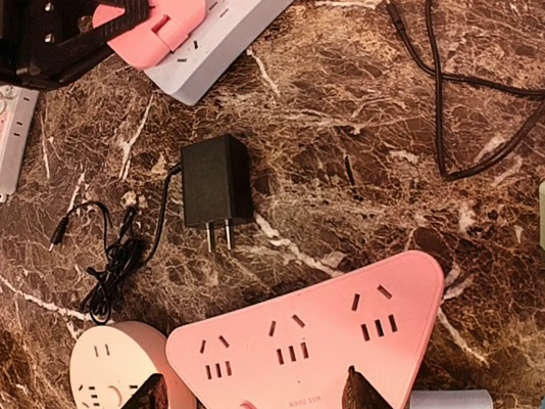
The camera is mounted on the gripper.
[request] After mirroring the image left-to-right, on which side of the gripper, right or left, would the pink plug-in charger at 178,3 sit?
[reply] Right
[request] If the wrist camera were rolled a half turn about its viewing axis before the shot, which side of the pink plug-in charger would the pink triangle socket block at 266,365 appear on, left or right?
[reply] Left
